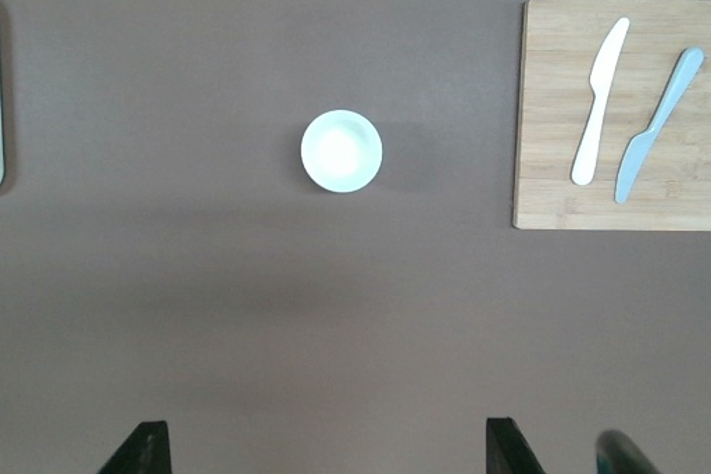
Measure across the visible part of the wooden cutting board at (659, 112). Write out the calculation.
Physical size ≈ 23.7 cm
Endpoints: (658, 230), (661, 0)
Size in the image = sqrt((661 - 658)^2 + (230 - 0)^2) = 230 px
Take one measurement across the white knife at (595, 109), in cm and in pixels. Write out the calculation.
Physical size ≈ 16.9 cm
Endpoints: (578, 184), (616, 22)
Size in the image = sqrt((616 - 578)^2 + (184 - 22)^2) = 166 px
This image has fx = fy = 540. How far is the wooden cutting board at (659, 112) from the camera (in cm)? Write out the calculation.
Distance = focal length * physical size / size in the image = 540 * 23.7 / 230 = 55.6 cm
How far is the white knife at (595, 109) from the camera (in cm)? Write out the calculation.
Distance = focal length * physical size / size in the image = 540 * 16.9 / 166 = 55.0 cm
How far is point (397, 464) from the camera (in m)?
0.644
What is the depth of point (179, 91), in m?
0.576
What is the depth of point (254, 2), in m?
0.561
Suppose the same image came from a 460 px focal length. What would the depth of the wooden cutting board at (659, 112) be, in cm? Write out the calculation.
Distance = focal length * physical size / size in the image = 460 * 23.7 / 230 = 47.4 cm
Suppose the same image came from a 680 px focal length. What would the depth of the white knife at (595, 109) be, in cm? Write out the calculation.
Distance = focal length * physical size / size in the image = 680 * 16.9 / 166 = 69.2 cm
